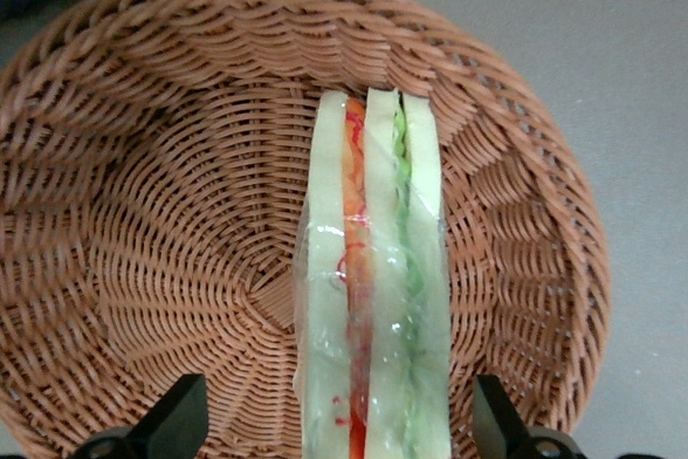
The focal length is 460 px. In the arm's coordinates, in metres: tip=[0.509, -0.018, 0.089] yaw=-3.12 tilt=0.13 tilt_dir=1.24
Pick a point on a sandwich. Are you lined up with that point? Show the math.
Sandwich: at (376, 295)
Spot straight below the gripper: (343, 382)
Error right in the image ≈ 0.012 m
Error up in the image ≈ 0.037 m
Image right, in the arm's axes = (cos(yaw), sin(yaw)) = (cos(-3.12), sin(-3.12)) = (-1.000, -0.022)
Image up, in the arm's axes = (-sin(yaw), cos(yaw)) = (0.022, -1.000)
Move = error right * image right + error up * image up = 0.012 * (-1.000, -0.022) + 0.037 * (0.022, -1.000) = (-0.011, -0.037) m
Target = tip + move = (0.509, -0.018) + (-0.011, -0.037) = (0.498, -0.055) m
Length of the move = sqrt((-0.011)^2 + (-0.037)^2) = 0.039 m
Lined up (within 0.02 m)? 0.039 >= 0.02, so no
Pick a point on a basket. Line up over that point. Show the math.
Basket: at (157, 110)
Spot straight below the gripper: (343, 382)
Error right in the image ≈ -0.097 m
Error up in the image ≈ 0.095 m
Image right, in the arm's axes = (cos(yaw), sin(yaw)) = (cos(-3.12), sin(-3.12)) = (-1.000, -0.022)
Image up, in the arm's axes = (-sin(yaw), cos(yaw)) = (0.022, -1.000)
Move = error right * image right + error up * image up = -0.097 * (-1.000, -0.022) + 0.095 * (0.022, -1.000) = (0.099, -0.093) m
Target = tip + move = (0.509, -0.018) + (0.099, -0.093) = (0.608, -0.111) m
Length of the move = sqrt(0.099^2 + (-0.093)^2) = 0.136 m
Lined up to begin with (within 0.02 m)? 0.136 >= 0.02, so no
